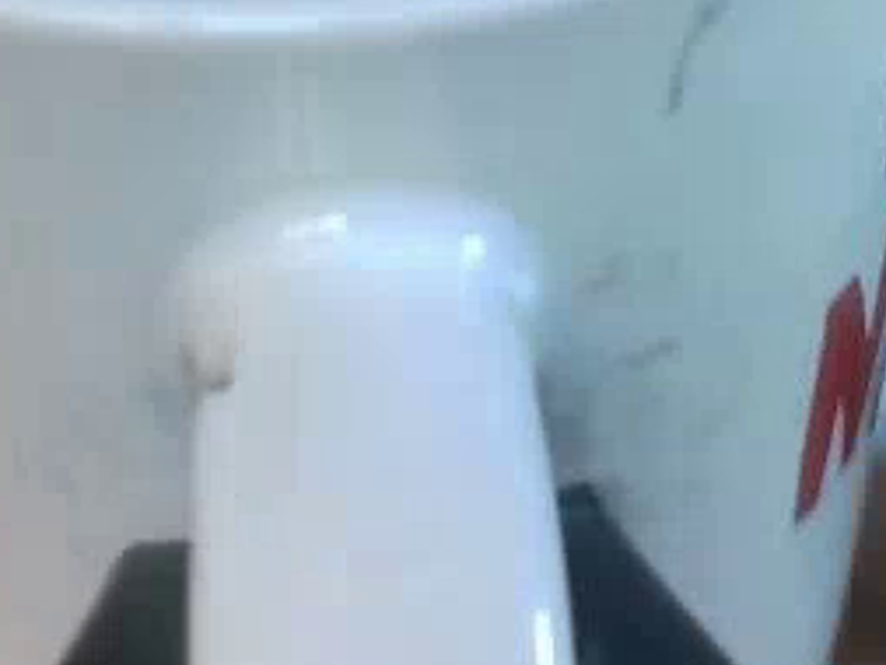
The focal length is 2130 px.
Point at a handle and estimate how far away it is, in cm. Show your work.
Pixel: (379, 614)
Edge pixels: (191, 597), (566, 591)
Size in pixels = sqrt((566 - 191)^2 + (597 - 591)^2) = 375 px
True size ≈ 1.7 cm
Distance = focal length * true size / size in pixels = 2130 * 1.7 / 375 = 9.7 cm
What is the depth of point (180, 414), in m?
0.118
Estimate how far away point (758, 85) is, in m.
0.114
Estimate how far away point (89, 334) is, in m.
0.116
